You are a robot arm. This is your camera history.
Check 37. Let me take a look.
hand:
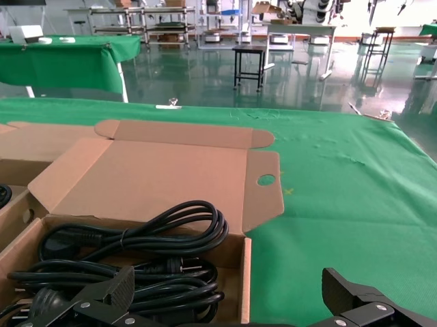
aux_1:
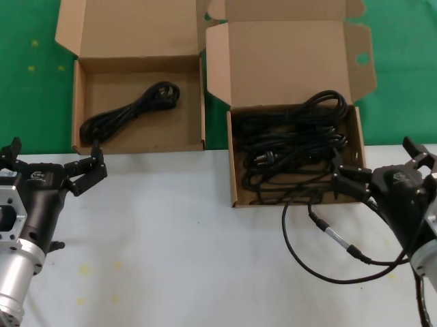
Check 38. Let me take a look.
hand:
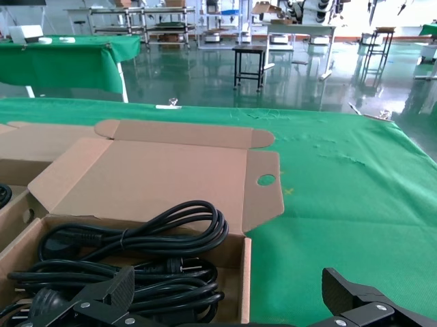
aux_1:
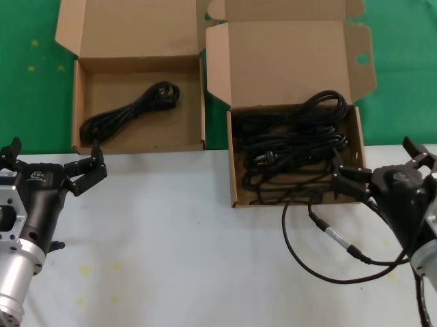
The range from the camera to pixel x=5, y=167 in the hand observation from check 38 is 43.8cm.
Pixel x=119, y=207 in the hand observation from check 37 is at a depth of 32.6cm.
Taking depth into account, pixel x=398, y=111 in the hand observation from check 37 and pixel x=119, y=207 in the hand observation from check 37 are 288.1cm apart.
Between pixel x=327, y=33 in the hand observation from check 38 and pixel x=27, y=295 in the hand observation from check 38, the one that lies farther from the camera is pixel x=327, y=33 in the hand observation from check 38.
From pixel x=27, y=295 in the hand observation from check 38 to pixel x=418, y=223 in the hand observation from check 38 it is 48.2cm.
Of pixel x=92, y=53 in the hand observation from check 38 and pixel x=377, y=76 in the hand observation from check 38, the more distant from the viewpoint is pixel x=377, y=76 in the hand observation from check 38.
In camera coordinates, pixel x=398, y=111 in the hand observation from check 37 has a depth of 249.9cm.
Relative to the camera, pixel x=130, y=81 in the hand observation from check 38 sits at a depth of 351.3cm.
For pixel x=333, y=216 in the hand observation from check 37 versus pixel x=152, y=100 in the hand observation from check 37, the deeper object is pixel x=152, y=100 in the hand observation from check 37.
